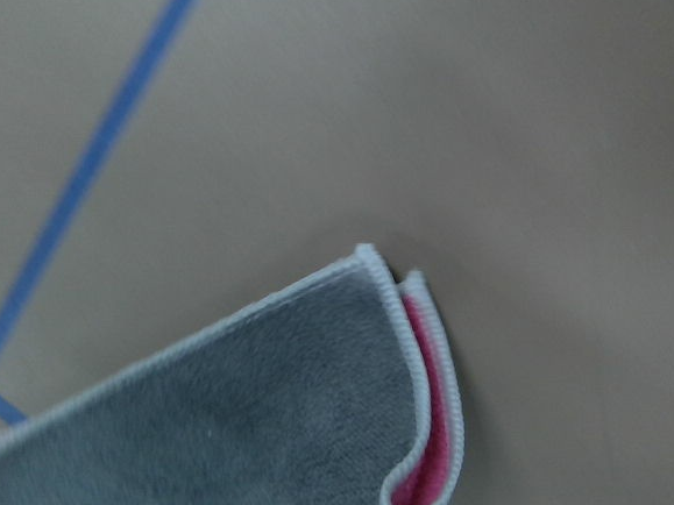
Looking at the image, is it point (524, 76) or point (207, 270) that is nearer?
point (524, 76)

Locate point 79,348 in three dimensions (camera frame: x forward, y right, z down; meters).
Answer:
(0.237, -0.113, 0.042)

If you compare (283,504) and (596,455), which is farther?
(283,504)

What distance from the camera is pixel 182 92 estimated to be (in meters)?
0.208

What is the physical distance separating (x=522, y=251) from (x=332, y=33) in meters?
0.106

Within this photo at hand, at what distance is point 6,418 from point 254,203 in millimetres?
161

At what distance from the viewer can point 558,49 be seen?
183 millimetres

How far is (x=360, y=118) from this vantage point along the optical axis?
199 mm

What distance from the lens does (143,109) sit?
0.212 m

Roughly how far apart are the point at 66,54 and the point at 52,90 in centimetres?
1.6

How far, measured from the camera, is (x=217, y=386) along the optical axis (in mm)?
226

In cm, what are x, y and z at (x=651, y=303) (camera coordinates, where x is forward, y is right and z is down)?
(19.3, 11.4, 1.8)

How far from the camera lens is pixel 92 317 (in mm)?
233

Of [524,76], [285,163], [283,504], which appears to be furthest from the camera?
[283,504]

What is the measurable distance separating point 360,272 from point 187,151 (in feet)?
0.271

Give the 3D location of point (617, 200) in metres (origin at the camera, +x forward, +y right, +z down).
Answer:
(0.188, 0.099, -0.018)

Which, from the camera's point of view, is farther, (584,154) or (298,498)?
(298,498)

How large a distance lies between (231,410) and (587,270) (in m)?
0.152

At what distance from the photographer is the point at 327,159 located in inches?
8.01

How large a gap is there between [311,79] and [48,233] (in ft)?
0.425

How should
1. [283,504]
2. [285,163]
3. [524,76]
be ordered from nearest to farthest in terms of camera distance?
[524,76]
[285,163]
[283,504]

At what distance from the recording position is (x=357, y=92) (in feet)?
0.647

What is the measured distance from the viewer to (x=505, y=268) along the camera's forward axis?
20.0 cm
